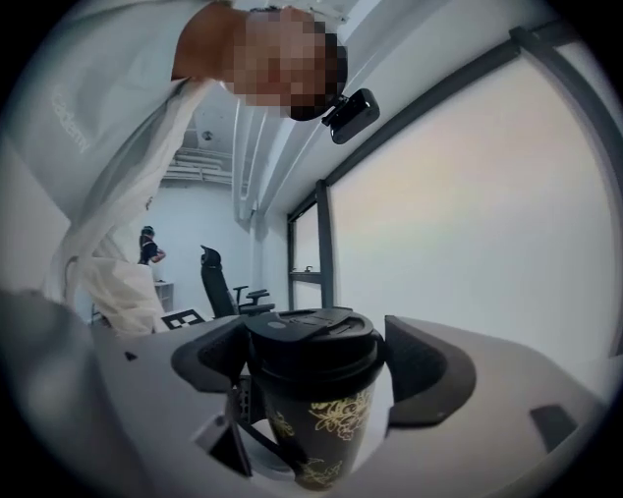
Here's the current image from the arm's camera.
Q1. which is deeper pixel 282,162 or the lid at 310,337
A1. pixel 282,162

Q2. What is the distance between the camera and pixel 299,226? Round it.
A2. Maybe 193 centimetres.

Q3. Now determine: pixel 400,124 or pixel 187,187, which is farther from the camera?
A3. The farther one is pixel 187,187.

Q4. How far from the camera would you say pixel 293,207 is? Round it.
A4. The camera is 200 centimetres from pixel 293,207.

Q5. I want to know how far the lid at 310,337 is from pixel 187,187. Round it.
A5. The distance is about 338 centimetres.

Q6. Measure pixel 299,226 to pixel 282,162, straight line. Round it.
A6. Roughly 82 centimetres.

Q7. What is the distance between the camera and pixel 314,240? Round it.
A7. It's 154 centimetres away.

Q8. i need the depth for pixel 276,243
Round it.
A8. 209 centimetres or so.

